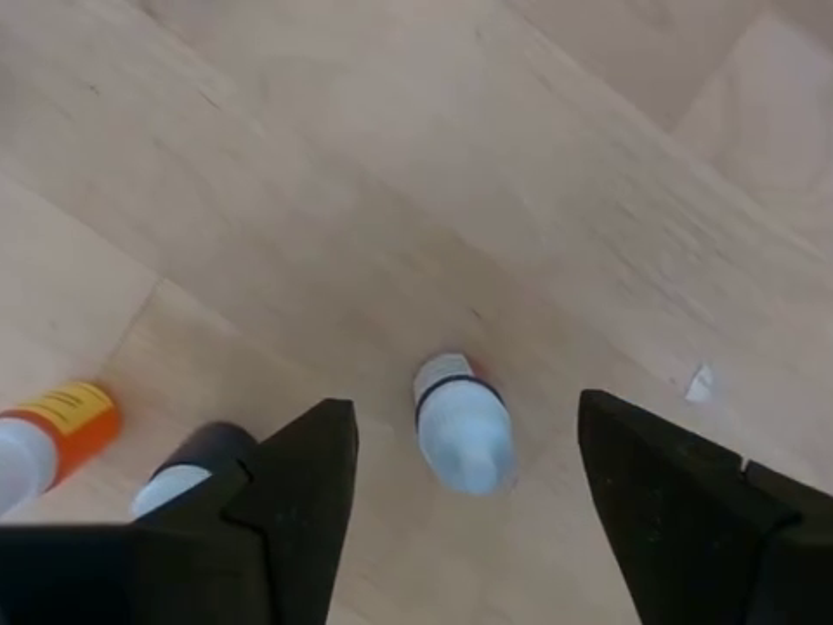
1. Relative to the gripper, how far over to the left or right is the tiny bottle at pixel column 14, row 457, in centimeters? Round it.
Left 8 cm
